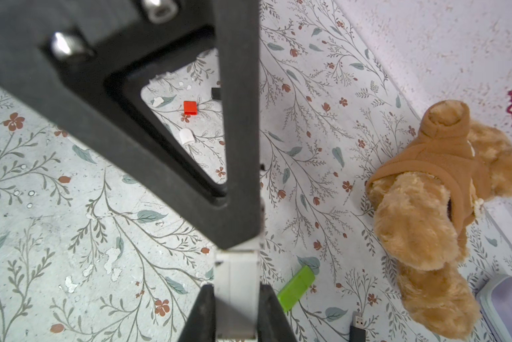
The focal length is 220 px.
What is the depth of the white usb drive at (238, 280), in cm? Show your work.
True size ≈ 1.8 cm
Edges: (214, 278), (260, 282)
Apparent size = √((260 − 214)² + (282 − 278)²) = 46 px
Distance = focal length × true size ÷ apparent size = 220 × 1.8 ÷ 46 = 8.6 cm
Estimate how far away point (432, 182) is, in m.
0.25
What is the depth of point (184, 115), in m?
0.30
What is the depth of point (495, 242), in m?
0.39
